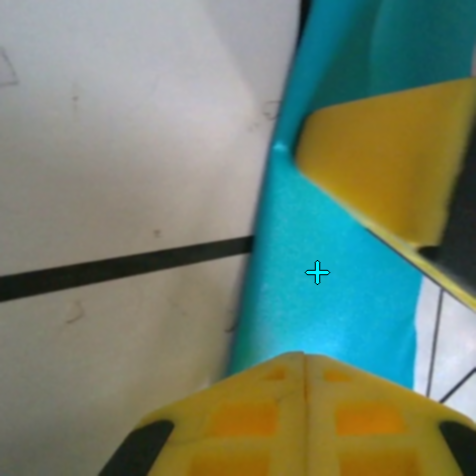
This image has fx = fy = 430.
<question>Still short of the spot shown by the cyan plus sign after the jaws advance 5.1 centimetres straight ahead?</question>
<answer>nope</answer>
